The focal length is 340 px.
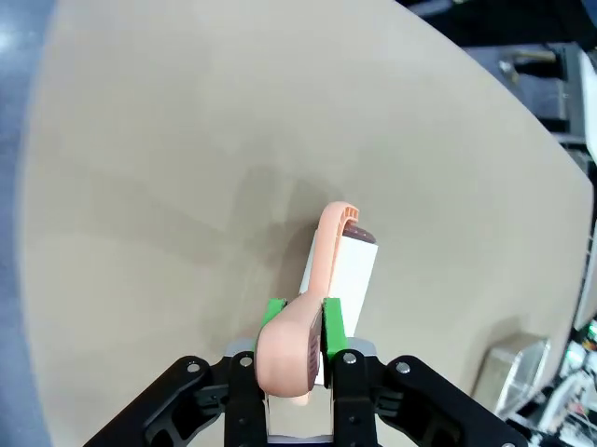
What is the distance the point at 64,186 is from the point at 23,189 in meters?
0.03

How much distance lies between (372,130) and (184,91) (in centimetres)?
14.9

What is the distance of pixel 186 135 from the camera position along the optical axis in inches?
7.53

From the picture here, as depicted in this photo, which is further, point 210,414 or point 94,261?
point 94,261

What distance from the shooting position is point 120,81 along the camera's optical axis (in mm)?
166

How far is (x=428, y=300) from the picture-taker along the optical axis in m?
0.33

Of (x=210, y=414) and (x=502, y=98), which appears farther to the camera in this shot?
(x=502, y=98)

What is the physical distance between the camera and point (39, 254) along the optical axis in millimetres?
157

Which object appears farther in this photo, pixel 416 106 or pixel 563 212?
pixel 563 212

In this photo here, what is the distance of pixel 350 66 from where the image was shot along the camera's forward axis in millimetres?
241

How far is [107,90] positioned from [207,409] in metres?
0.17

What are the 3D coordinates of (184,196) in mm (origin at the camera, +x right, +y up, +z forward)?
(-68, 19, 197)

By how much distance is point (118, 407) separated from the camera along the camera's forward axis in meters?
0.19

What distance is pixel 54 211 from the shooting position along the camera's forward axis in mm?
159

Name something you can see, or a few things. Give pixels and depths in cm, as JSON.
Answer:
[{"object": "roller", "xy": [347, 268], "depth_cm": 22.7}]

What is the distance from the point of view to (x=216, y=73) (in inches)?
7.61

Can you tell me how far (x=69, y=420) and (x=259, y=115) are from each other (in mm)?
252

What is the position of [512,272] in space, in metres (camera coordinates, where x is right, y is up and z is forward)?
(0.321, -0.065, 0.433)
